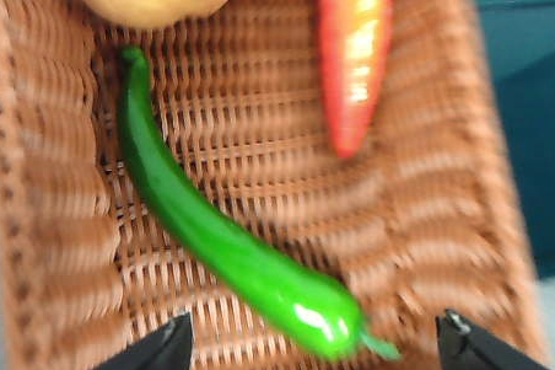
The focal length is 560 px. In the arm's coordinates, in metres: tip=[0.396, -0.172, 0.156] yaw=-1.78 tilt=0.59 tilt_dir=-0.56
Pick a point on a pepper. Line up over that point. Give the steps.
Pepper: at (228, 248)
Where the gripper would land: (256, 329)
Gap right in the image ≈ -0.016 m
Gap up in the image ≈ 0.032 m
Image right, in the arm's axes = (cos(yaw), sin(yaw)) = (cos(-1.78), sin(-1.78)) = (-0.208, -0.978)
Image up, in the arm's axes = (-sin(yaw), cos(yaw)) = (0.978, -0.208)
Move = gap right × image right + gap up × image up = -0.016 × (-0.208, -0.978) + 0.032 × (0.978, -0.208) = (0.035, 0.009) m
Target = tip + move = (0.396, -0.172) + (0.035, 0.009) = (0.431, -0.163) m
Distance to move = √(0.035² + 0.009²) = 0.036 m
Lined up before moving (within 0.02 m)? 0.036 ≥ 0.02, so no
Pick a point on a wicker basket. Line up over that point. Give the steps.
Wicker basket: at (457, 218)
Where the gripper would land: (256, 329)
Gap right in the image ≈ 0.084 m
Gap up in the image ≈ 0.047 m
Image right, in the arm's axes = (cos(yaw), sin(yaw)) = (cos(-1.78), sin(-1.78)) = (-0.208, -0.978)
Image up, in the arm's axes = (-sin(yaw), cos(yaw)) = (0.978, -0.208)
Move = gap right × image right + gap up × image up = 0.084 × (-0.208, -0.978) + 0.047 × (0.978, -0.208) = (0.028, -0.092) m
Target = tip + move = (0.396, -0.172) + (0.028, -0.092) = (0.424, -0.264) m
Distance to move = √(0.028² + (-0.092)²) = 0.096 m
Lined up before moving (within 0.02 m)? 0.096 ≥ 0.02, so no
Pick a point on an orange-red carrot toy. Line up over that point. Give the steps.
Orange-red carrot toy: at (353, 12)
Where the gripper would land: (256, 329)
Gap right in the image ≈ 0.036 m
Gap up in the image ≈ 0.139 m
Image right, in the arm's axes = (cos(yaw), sin(yaw)) = (cos(-1.78), sin(-1.78)) = (-0.208, -0.978)
Image up, in the arm's axes = (-sin(yaw), cos(yaw)) = (0.978, -0.208)
Move = gap right × image right + gap up × image up = 0.036 × (-0.208, -0.978) + 0.139 × (0.978, -0.208) = (0.128, -0.064) m
Target = tip + move = (0.396, -0.172) + (0.128, -0.064) = (0.524, -0.236) m
Distance to move = √(0.128² + (-0.064)²) = 0.143 m
Lined up before moving (within 0.02 m)? 0.143 ≥ 0.02, so no
